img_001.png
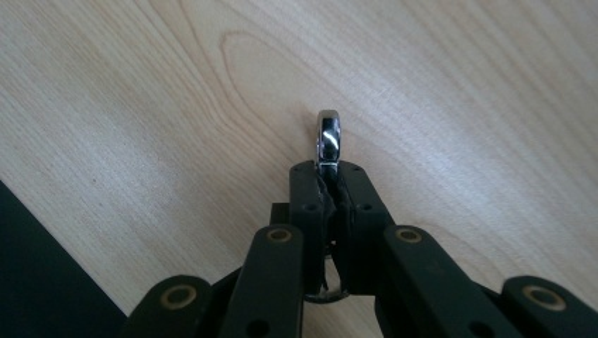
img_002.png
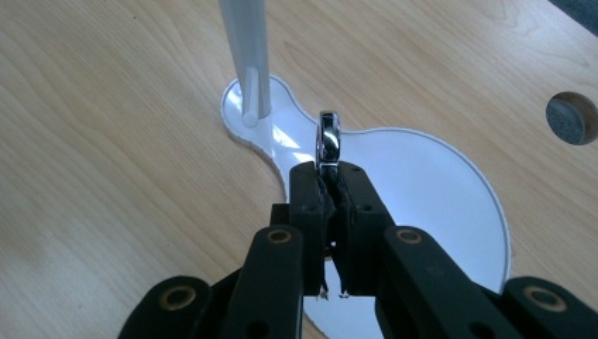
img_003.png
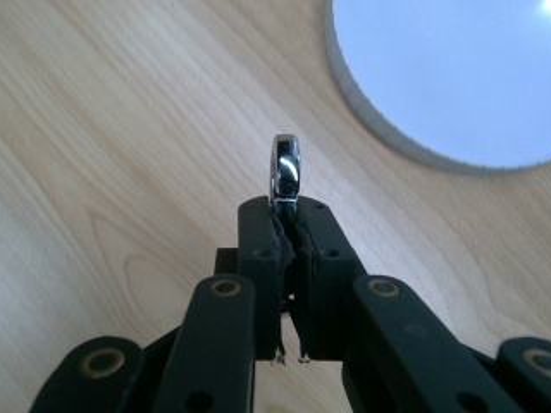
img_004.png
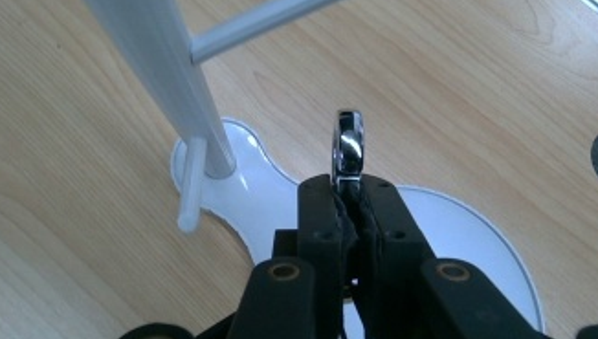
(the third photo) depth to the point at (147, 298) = 7.0 inches
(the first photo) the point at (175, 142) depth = 4.5 inches
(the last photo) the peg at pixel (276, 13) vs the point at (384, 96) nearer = The peg at pixel (276, 13)
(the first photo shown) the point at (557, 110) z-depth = 4.4 inches
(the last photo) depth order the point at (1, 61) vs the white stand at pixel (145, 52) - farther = The point at (1, 61)
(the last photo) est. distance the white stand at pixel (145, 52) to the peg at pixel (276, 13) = 1.4 inches
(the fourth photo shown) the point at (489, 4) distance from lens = 11.5 inches
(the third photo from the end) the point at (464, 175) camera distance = 9.3 inches
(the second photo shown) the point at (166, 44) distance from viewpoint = 10.3 inches
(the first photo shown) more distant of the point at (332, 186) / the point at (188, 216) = The point at (188, 216)
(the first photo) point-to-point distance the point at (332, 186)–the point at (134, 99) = 3.2 inches
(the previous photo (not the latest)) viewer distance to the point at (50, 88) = 7.3 inches
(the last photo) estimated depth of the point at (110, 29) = 4.0 inches
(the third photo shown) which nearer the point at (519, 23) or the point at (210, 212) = The point at (210, 212)
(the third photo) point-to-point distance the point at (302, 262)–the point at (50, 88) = 6.9 inches
